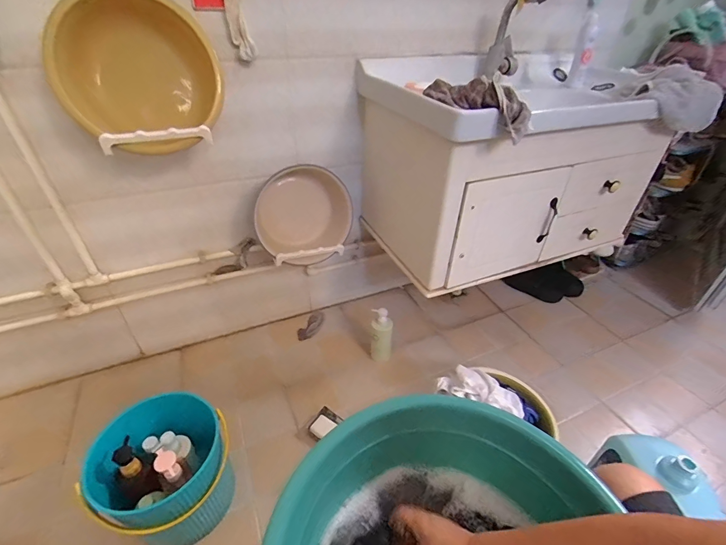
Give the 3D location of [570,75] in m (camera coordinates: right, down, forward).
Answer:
(0.683, -0.648, 1.186)

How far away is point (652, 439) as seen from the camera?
731 millimetres

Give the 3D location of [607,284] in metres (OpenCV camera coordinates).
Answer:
(1.171, 0.055, 1.725)

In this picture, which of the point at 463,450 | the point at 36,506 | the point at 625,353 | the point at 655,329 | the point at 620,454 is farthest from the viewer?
the point at 655,329

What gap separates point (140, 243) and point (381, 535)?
0.95m

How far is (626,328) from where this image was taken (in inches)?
57.69

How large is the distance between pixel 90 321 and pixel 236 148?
0.71 meters

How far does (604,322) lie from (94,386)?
1.90 meters

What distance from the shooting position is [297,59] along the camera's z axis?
92.5 cm

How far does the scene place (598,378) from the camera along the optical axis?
124.8 centimetres

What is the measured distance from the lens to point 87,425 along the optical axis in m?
1.08

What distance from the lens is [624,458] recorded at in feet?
2.41

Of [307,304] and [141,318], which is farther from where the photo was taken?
[307,304]

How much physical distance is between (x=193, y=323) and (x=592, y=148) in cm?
134.6

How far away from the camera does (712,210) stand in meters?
1.68

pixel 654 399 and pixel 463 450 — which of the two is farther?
pixel 654 399

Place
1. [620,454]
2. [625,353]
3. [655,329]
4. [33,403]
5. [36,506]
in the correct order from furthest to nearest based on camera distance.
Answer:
[655,329] > [625,353] > [33,403] > [36,506] > [620,454]

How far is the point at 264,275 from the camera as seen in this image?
125.7 centimetres

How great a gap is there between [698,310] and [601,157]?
100.9cm

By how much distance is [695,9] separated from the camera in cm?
128.0

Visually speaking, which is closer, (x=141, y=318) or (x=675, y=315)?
(x=141, y=318)

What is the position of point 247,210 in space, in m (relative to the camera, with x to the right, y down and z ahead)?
(-0.350, -0.189, 1.093)

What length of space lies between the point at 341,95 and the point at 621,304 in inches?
55.89
